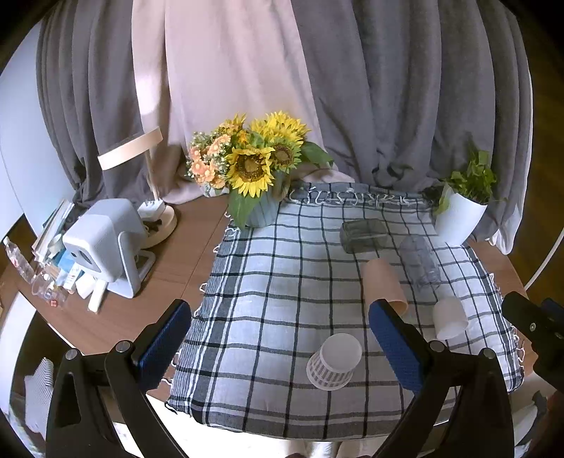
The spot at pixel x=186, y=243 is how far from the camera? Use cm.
Around 53.3 centimeters.
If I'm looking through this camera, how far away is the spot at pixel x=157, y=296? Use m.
Around 0.410 meters.
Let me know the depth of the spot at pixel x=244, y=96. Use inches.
Around 18.4 inches.
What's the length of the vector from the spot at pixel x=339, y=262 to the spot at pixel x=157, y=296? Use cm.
Around 40.7 centimeters.
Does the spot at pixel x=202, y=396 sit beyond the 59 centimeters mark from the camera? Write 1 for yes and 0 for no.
0
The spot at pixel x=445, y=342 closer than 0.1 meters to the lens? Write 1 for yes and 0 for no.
0
